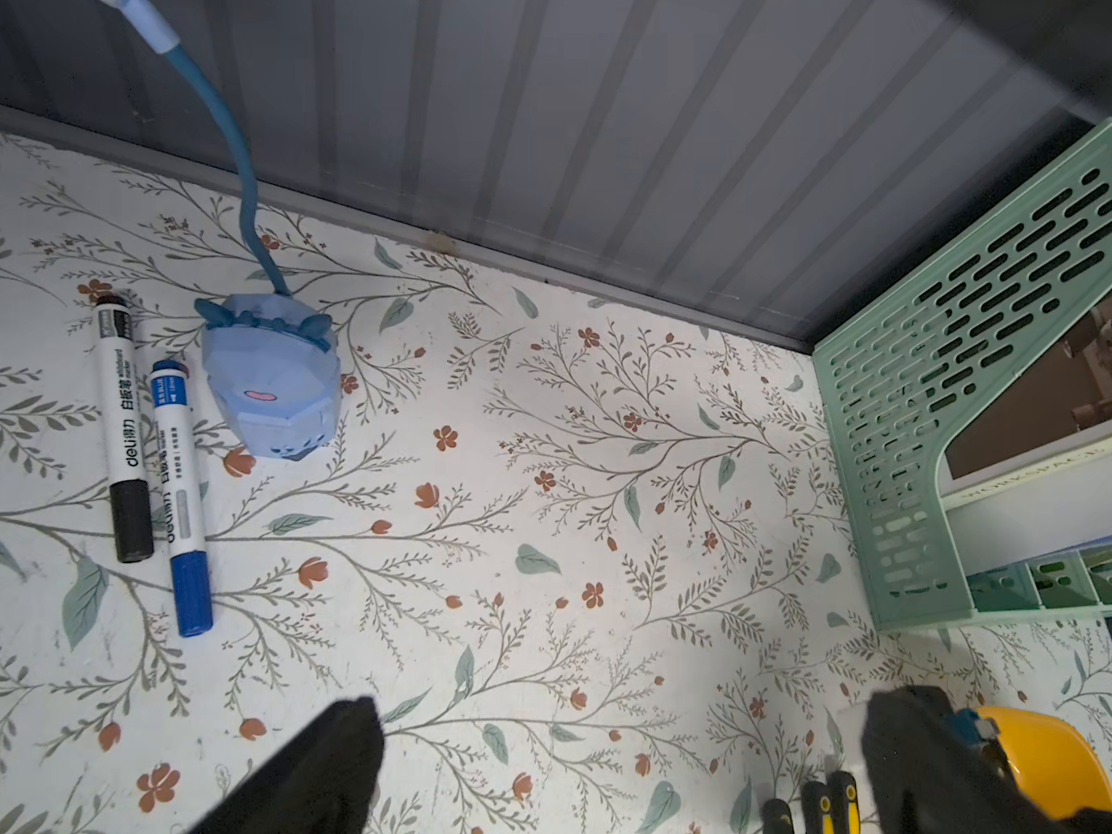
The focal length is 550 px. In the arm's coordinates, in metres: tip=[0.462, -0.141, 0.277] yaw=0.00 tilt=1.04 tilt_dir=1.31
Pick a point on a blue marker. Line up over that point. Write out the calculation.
Blue marker: at (169, 377)
Spot straight below the gripper: (427, 738)
Offset right in the picture: about -0.166 m
Offset up in the picture: about 0.161 m
Picture right, in the arm's axes = (cos(yaw), sin(yaw)) = (cos(0.00), sin(0.00)) = (1.000, 0.000)
Picture up, in the arm's axes = (-sin(yaw), cos(yaw)) = (0.000, 1.000)
Move = offset right * picture right + offset up * picture up = -0.166 * (1.000, 0.000) + 0.161 * (0.000, 1.000) = (-0.166, 0.161) m
New position = tip + move = (0.462, -0.141) + (-0.166, 0.161) = (0.296, 0.020) m
Distance to move = sqrt((-0.166)^2 + 0.161^2) = 0.231 m
Lined up before the move (within 0.02 m)? 0.231 >= 0.02, so no
